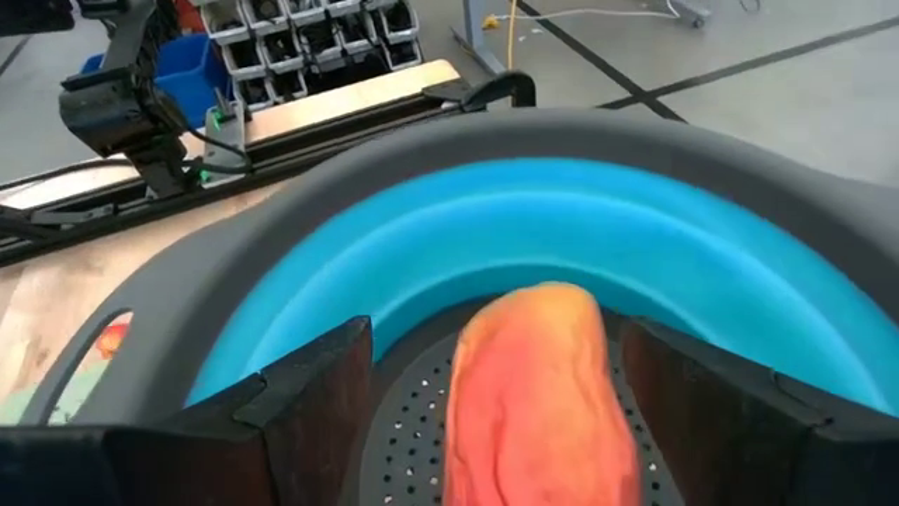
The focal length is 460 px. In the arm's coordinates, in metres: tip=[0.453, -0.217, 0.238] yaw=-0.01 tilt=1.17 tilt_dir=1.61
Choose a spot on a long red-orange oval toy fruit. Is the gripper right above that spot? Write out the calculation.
Long red-orange oval toy fruit: pixel (541, 450)
Where the gripper would land: (500, 386)
Offset right in the picture ≈ 0.009 m
Offset up in the picture ≈ -0.018 m
Picture right, in the arm's axes = (cos(yaw), sin(yaw)) = (cos(-0.01), sin(-0.01)) = (1.000, -0.010)
Picture up, in the arm's axes = (-sin(yaw), cos(yaw)) = (0.010, 1.000)
Move = offset right × picture right + offset up × picture up = 0.009 × (1.000, -0.010) + (-0.018) × (0.010, 1.000) = (0.009, -0.018) m
New position = tip + move = (0.453, -0.217) + (0.009, -0.018) = (0.462, -0.235) m
Length of the move = √(0.009² + (-0.018)²) = 0.02012 m
Lined up (within 0.02 m)? 0.02012 ≥ 0.02, so no
